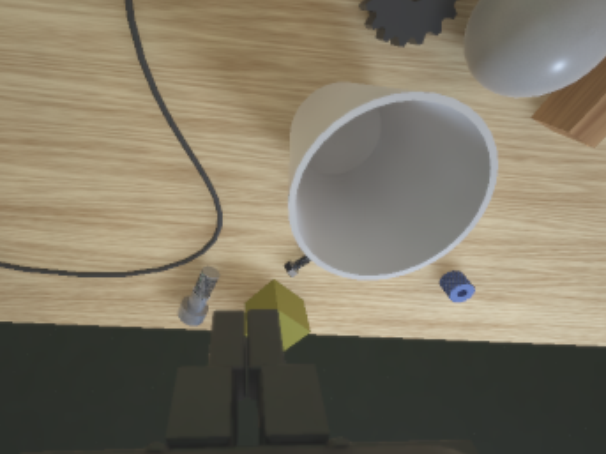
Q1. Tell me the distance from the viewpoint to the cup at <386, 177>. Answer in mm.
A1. 241 mm

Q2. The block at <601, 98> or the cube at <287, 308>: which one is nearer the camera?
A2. the block

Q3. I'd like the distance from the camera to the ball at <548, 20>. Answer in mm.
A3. 182 mm

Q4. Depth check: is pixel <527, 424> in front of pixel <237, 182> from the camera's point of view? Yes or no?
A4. no

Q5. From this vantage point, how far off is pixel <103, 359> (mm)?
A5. 607 mm

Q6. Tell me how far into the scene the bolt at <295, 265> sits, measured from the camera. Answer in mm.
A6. 298 mm

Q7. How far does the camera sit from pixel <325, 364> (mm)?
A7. 710 mm

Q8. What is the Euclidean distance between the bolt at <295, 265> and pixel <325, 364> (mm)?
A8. 480 mm

